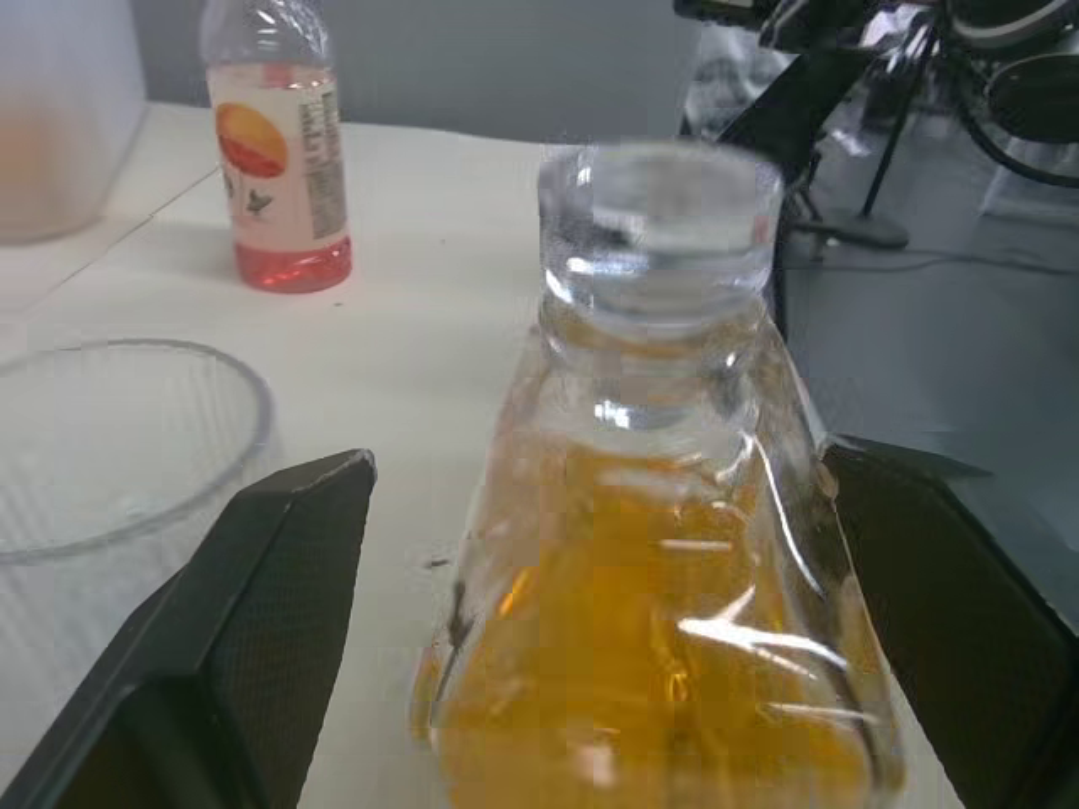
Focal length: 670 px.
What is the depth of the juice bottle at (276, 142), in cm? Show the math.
Real size: about 5.9 cm
Endpoints: (222, 152), (340, 132)
Size in pixels = sqrt((340 - 222)^2 + (152 - 132)^2) = 120 px
Depth = focal length * real size / size in pixels = 670 * 5.9 / 120 = 32.9 cm
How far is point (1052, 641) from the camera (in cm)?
5.8
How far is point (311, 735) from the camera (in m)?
0.072
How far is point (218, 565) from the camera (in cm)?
6.3
